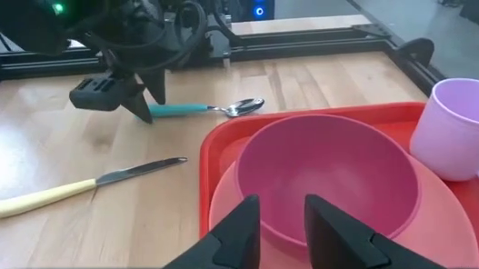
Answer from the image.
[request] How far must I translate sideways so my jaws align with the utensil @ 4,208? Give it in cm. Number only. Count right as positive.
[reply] -28.0
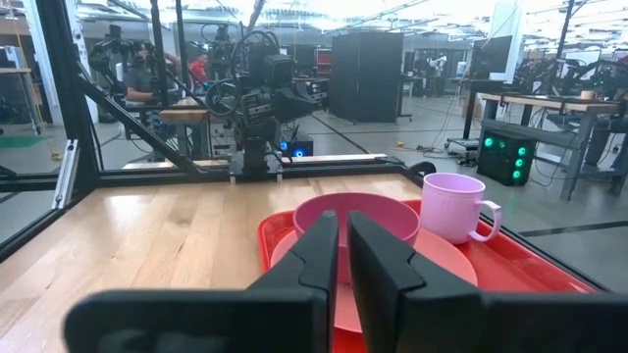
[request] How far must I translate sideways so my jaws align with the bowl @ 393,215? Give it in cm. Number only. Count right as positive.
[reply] 9.6
